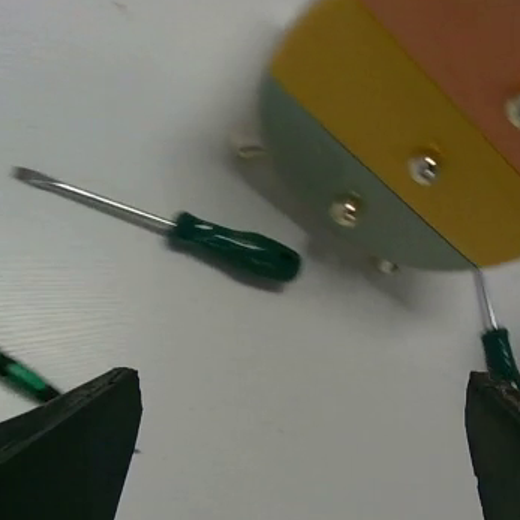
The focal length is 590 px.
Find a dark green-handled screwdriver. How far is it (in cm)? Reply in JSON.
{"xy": [254, 254], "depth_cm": 41.7}
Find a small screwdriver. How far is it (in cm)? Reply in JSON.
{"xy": [501, 361], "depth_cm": 56.9}
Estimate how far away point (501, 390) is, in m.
0.124
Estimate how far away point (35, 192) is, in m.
0.360
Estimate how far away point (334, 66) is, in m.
0.345
